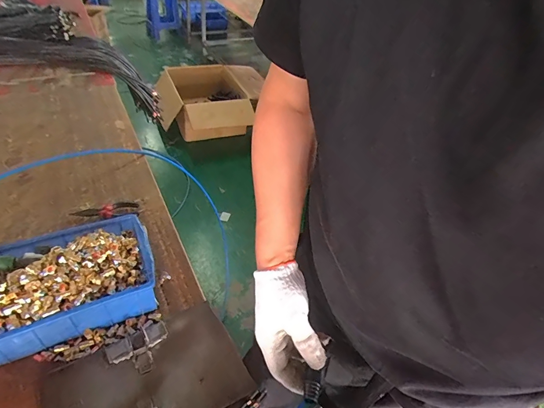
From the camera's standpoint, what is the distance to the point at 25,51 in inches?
60.69

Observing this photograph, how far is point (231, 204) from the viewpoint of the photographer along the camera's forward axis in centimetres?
202.3

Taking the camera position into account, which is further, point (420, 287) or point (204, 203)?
point (204, 203)

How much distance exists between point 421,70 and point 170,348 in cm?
54.1

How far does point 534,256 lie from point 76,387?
23.00 inches

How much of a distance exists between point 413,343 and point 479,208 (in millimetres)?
156

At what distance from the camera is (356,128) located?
0.288 meters

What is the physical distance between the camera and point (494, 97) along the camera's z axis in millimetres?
209

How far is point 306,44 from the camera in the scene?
31.2cm

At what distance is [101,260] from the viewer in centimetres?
59.8

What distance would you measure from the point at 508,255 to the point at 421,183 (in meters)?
0.069

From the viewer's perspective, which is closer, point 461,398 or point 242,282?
point 461,398

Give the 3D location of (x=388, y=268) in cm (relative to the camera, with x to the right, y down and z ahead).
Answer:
(10.0, 5.6, 31.0)

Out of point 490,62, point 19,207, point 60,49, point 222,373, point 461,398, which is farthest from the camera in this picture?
point 60,49

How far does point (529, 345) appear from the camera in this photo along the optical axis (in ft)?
0.795

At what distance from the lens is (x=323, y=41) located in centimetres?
29.3

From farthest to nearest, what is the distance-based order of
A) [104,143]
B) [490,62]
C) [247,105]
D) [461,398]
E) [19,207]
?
[247,105] → [104,143] → [19,207] → [461,398] → [490,62]

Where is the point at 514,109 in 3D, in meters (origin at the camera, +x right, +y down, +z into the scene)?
(0.130, -0.051, 0.201)

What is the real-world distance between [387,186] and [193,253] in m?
1.511

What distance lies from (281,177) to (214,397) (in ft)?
1.157

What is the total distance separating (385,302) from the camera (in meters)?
0.327

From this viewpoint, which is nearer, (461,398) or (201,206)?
(461,398)

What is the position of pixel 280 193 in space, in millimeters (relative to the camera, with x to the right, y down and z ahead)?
(9, -14, 456)
